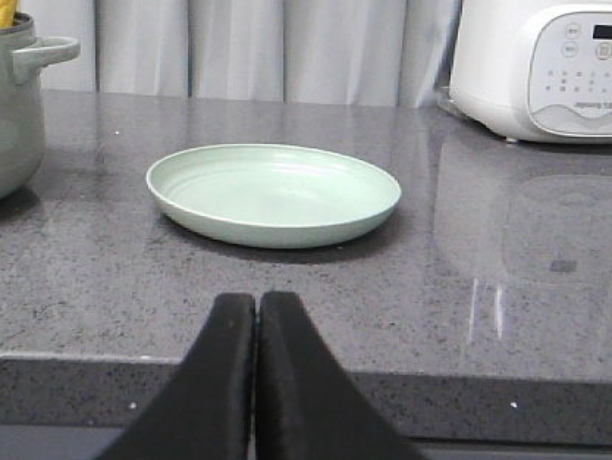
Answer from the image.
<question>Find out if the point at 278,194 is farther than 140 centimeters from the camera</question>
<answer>No.</answer>
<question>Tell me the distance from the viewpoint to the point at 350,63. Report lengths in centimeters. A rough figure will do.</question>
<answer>~97 centimeters.</answer>
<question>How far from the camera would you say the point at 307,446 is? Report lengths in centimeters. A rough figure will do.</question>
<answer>~8 centimeters.</answer>
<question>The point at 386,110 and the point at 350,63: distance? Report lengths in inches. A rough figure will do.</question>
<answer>~3 inches.</answer>
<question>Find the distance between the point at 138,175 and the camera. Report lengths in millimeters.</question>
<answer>~642 millimeters.</answer>
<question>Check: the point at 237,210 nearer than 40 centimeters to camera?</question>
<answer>No.</answer>
